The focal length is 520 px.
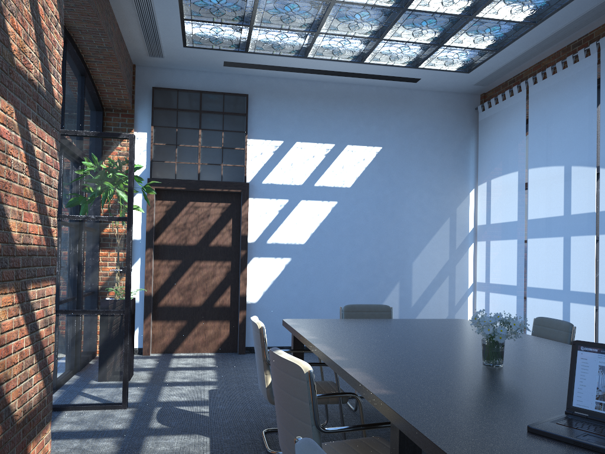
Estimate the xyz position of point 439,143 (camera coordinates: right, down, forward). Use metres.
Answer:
(2.11, -1.60, 8.08)

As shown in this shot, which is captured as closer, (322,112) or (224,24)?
(224,24)

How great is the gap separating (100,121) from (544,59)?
5.88m

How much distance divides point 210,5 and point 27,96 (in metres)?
3.11

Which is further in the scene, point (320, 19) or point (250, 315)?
point (250, 315)

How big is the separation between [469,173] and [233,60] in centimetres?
396

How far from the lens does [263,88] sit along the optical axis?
7.60 metres

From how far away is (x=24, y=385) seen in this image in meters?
3.04

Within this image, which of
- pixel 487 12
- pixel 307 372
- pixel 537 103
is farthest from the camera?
pixel 537 103

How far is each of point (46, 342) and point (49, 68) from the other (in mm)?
1781

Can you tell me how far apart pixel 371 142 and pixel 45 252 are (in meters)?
5.49

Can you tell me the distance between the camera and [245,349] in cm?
748

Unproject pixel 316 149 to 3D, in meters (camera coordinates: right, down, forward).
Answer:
(0.21, -1.45, 7.73)

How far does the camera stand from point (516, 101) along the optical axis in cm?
712

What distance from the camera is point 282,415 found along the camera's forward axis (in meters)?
2.52

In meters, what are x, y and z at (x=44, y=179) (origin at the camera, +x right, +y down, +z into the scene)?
(-1.63, -0.43, 3.31)

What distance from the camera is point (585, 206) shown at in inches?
227

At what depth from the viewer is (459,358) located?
9.97 feet

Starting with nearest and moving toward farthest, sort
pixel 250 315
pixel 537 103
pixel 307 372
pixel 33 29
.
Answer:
1. pixel 307 372
2. pixel 33 29
3. pixel 537 103
4. pixel 250 315

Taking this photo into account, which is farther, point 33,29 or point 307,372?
point 33,29

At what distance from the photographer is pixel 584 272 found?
18.9ft

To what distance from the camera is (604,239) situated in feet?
18.0

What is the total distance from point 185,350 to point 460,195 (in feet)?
15.6
